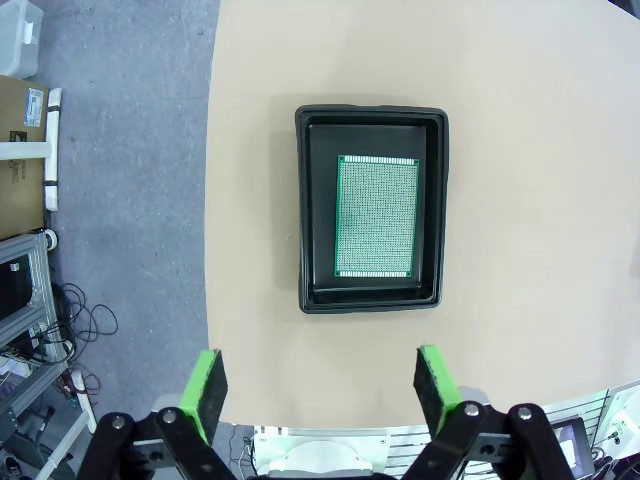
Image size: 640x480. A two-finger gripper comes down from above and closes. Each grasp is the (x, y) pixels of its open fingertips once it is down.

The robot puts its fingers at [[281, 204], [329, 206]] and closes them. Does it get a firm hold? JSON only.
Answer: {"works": true}

